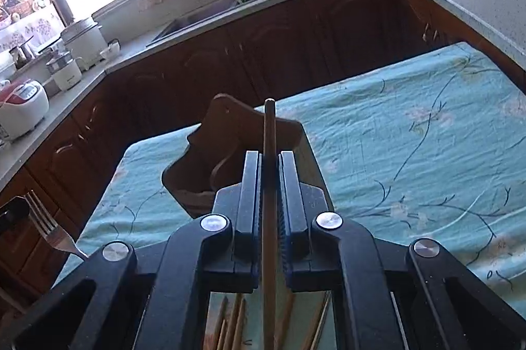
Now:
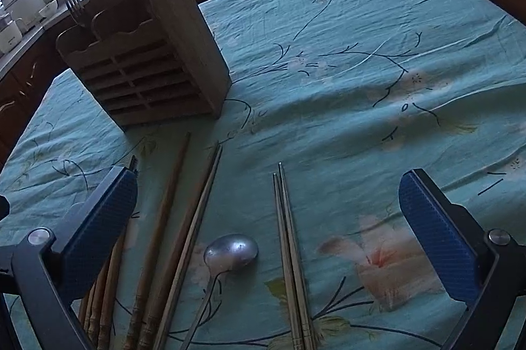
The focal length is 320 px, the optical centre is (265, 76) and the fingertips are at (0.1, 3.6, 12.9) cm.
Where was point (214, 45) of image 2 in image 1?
[319, 180]
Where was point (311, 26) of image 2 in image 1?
[411, 165]
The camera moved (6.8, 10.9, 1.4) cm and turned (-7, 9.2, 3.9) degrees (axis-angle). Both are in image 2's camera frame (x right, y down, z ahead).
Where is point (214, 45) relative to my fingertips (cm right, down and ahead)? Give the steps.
Same point in image 1: (319, 180)
Lens distortion: too large to triangulate
Depth by eye ≈ 31.0 cm
Right of the camera = (x - centre x) * depth / focal length = (214 - 265) * 31.0 / 320 = -4.9 cm
Down from the camera = (y - centre y) * depth / focal length = (45 - 76) * 31.0 / 320 = -3.0 cm
Offset = (right, down, depth) - fingertips = (-4.9, -3.0, 31.0) - (0.1, 3.6, 12.9) = (-5.0, -6.6, 18.1) cm
Between the fingers? no
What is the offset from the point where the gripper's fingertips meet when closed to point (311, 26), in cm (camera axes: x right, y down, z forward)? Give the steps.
Same point in image 1: (411, 165)
Lens distortion: too large to triangulate
Depth by eye ≈ 35.8 cm
Right of the camera ≈ 5.3 cm
Down from the camera ≈ -5.7 cm
Offset = (right, down, depth) - fingertips = (5.3, -5.7, 35.8) - (0.1, 3.6, 12.9) = (5.2, -9.3, 22.9) cm
Between the fingers? no
